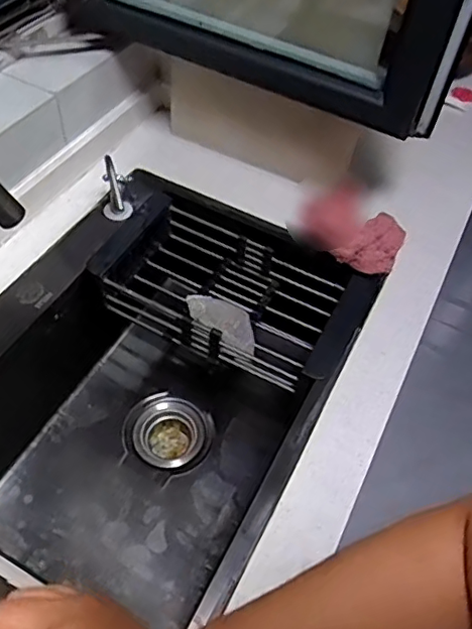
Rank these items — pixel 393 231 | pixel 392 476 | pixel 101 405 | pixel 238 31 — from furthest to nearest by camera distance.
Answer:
pixel 392 476 → pixel 101 405 → pixel 393 231 → pixel 238 31

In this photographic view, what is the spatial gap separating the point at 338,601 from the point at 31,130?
0.762 m

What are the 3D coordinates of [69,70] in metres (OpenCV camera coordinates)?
(-0.247, -0.361, 0.837)

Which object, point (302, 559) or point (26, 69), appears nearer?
point (302, 559)

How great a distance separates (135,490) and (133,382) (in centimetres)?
27.7

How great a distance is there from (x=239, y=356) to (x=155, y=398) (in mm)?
184

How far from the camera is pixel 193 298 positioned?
86.8 centimetres

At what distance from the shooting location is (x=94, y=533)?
786mm

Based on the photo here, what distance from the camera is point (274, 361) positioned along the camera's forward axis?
2.630 feet

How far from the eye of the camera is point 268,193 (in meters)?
0.929

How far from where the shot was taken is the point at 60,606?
1.026 feet

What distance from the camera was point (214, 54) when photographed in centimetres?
75.5

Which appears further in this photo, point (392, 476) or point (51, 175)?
point (392, 476)

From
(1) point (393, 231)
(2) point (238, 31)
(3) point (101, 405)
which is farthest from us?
(3) point (101, 405)

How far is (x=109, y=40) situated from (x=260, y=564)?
2.446 feet

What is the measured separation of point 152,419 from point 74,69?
53.9 cm

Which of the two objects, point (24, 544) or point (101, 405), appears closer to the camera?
point (24, 544)

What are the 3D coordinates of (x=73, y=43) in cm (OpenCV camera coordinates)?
(-24.9, -41.5, 86.6)

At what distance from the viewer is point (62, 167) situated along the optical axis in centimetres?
87.3

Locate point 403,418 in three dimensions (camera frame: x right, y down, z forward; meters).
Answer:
(0.426, 0.264, 1.458)

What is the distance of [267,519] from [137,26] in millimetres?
673

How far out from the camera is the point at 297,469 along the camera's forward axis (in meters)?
0.649

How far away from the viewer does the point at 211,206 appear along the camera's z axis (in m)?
0.877
